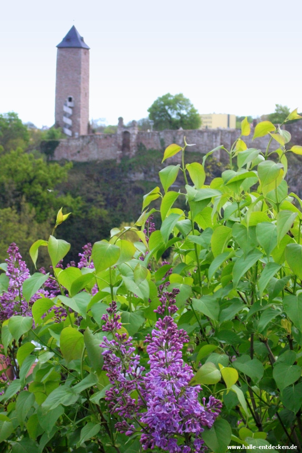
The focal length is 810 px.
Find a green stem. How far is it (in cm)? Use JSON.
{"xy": [192, 218], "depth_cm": 147.0}
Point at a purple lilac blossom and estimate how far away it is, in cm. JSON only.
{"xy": [148, 233], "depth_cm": 152.4}
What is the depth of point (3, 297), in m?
1.494
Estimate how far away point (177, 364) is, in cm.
143.0
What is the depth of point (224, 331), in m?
1.461
